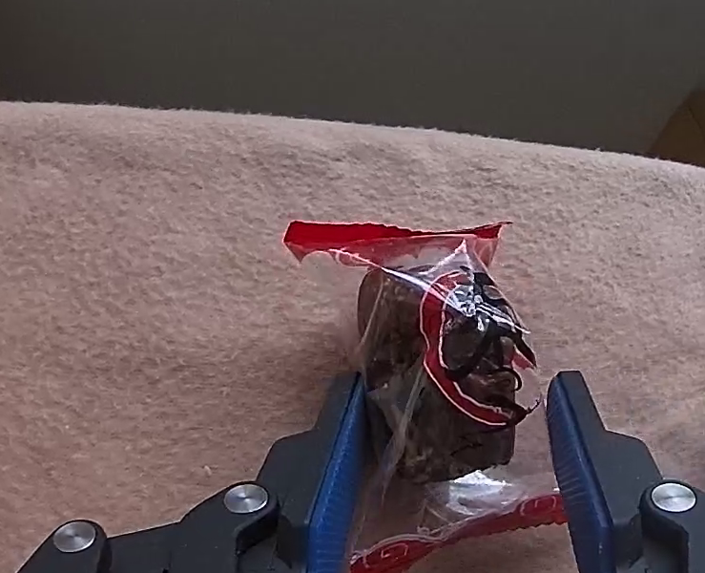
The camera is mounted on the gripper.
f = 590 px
How far apart, point to point, are point 684,470 and the dark snack at pixel 443,366, in inches?
3
How far is the dark snack at pixel 443,366 from me, looking through this camera, in inches?
4
how about point 61,113, is it farther than 3 inches from the camera
Answer yes or no.
yes
How much distance separates the camera from point 465,125, in inches?
30
Give the 3D distance separating point 329,263 and point 465,125. Give it in inches.
26
How far away from the viewer does point 684,470 sit, in inches?
5
Could you figure out which of point 350,444 and point 214,48 is farther away?
point 214,48
what depth is point 383,369 at
Give it in inches.
5
